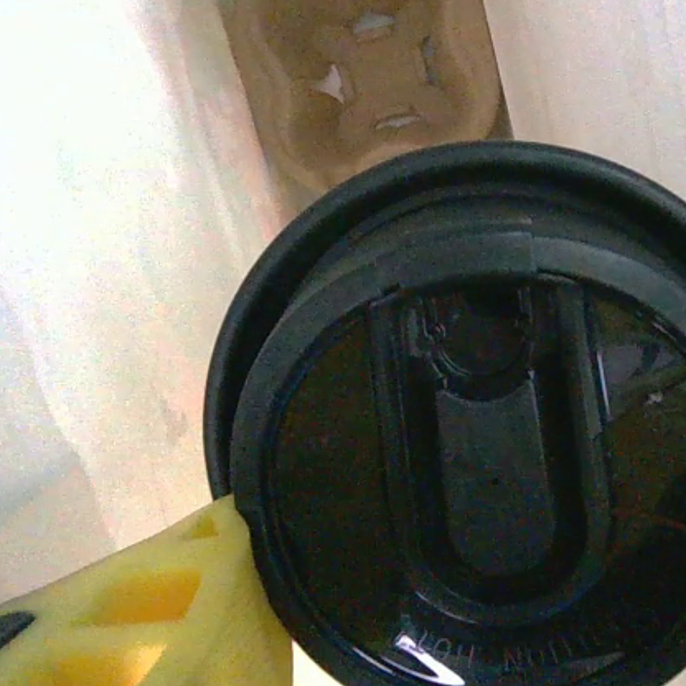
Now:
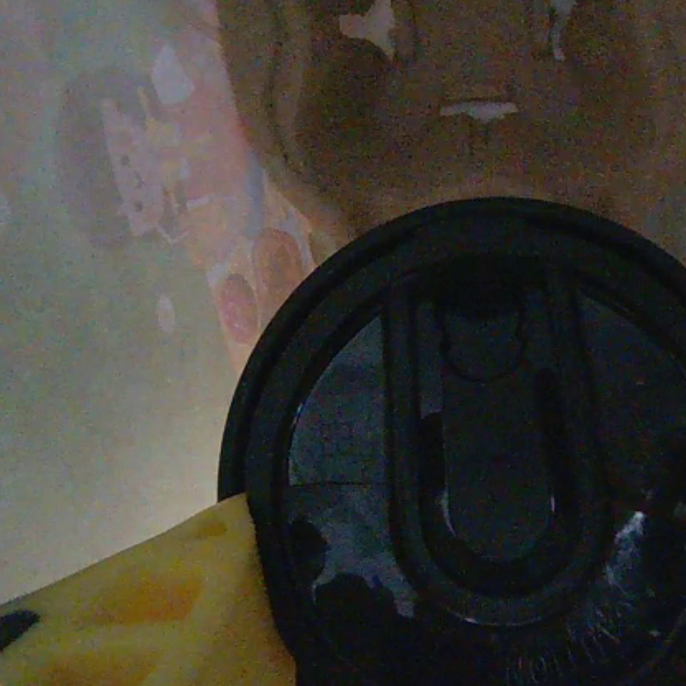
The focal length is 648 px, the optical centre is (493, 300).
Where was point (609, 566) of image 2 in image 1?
moved
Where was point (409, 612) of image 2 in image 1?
moved
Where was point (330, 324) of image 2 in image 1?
moved
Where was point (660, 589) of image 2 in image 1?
moved
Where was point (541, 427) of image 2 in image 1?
moved
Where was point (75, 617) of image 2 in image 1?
on the gripper
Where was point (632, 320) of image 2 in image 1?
moved
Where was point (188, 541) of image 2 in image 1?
on the gripper
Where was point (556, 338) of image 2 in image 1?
moved
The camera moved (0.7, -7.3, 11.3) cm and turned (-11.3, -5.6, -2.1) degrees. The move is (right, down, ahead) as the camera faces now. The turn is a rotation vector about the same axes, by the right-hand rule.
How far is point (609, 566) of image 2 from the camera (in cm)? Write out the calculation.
In image 1: it moved, so can't triangulate
Depth by eye ≈ 8.3 cm
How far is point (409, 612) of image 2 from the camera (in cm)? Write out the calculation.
In image 1: it moved, so can't triangulate
Depth by eye ≈ 8.3 cm
